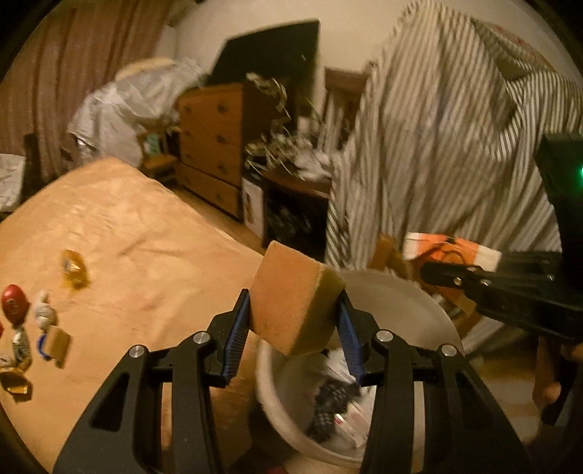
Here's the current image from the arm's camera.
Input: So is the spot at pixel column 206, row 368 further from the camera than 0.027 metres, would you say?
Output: Yes.
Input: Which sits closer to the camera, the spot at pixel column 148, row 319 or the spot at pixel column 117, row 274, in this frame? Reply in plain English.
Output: The spot at pixel column 148, row 319, it seems.
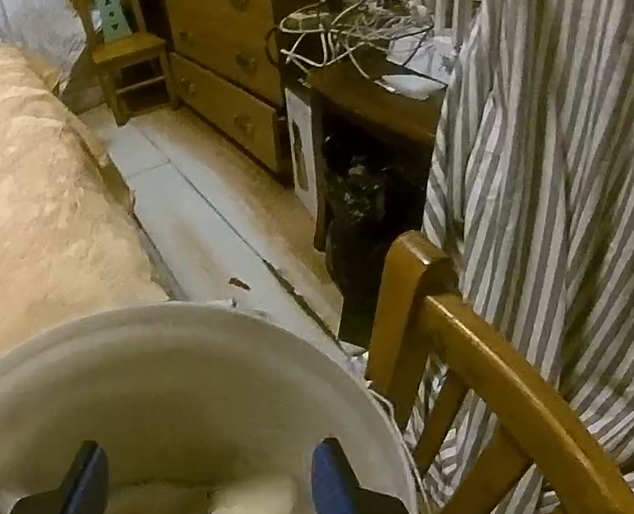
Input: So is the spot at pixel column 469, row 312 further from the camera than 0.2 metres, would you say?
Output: Yes.
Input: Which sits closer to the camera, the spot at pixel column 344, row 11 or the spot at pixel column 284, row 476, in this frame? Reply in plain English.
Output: The spot at pixel column 284, row 476, it seems.
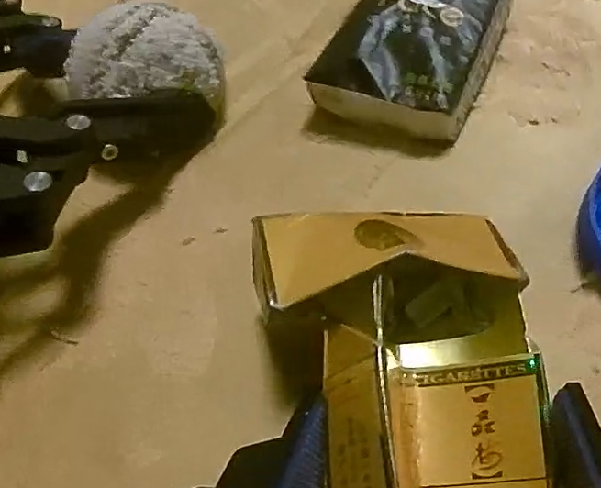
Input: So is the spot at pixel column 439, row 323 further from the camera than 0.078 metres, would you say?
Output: Yes.
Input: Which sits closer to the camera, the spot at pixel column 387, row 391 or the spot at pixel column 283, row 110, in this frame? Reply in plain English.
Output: The spot at pixel column 387, row 391, it seems.
